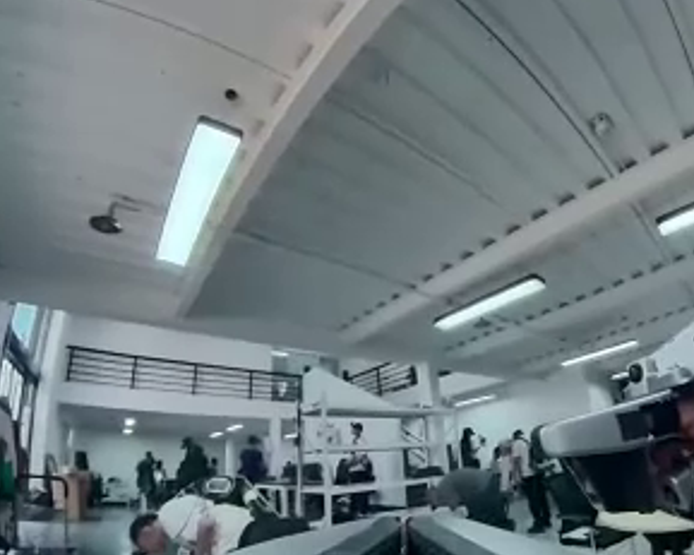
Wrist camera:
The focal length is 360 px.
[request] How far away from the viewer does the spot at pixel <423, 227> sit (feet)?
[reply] 8.0
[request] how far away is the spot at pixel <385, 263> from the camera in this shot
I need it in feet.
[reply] 9.1
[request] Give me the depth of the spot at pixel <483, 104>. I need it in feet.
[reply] 5.3
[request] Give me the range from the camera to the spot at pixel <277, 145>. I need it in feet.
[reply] 5.4
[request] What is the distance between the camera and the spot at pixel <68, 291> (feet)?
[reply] 8.6
